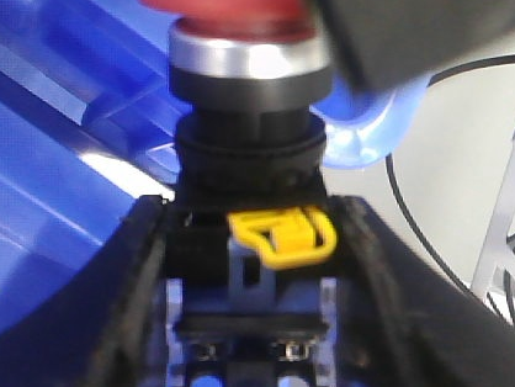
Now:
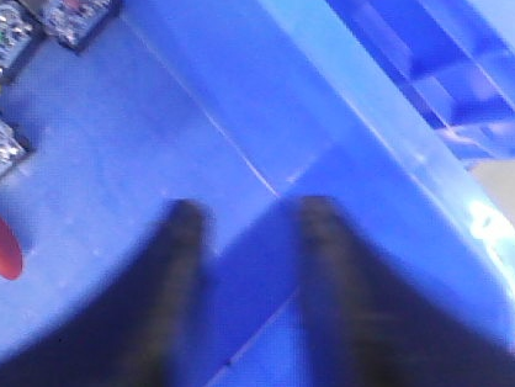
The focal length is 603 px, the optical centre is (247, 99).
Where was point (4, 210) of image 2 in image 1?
out of view
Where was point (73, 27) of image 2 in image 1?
out of view
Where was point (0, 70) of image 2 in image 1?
out of view
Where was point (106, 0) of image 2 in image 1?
out of view
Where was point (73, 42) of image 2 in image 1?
out of view
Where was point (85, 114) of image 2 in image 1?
out of view
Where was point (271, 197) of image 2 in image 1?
[18, 253]
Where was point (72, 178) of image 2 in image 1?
out of view
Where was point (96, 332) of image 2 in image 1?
on the gripper
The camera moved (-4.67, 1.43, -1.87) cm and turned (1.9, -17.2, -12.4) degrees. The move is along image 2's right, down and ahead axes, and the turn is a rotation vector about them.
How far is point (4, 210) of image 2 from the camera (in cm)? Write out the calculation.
Same point in image 1: out of view, so can't triangulate
Depth by eye ≈ 30.0 cm
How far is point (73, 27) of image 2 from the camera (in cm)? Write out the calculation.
Same point in image 1: out of view, so can't triangulate
Depth by eye ≈ 29.2 cm
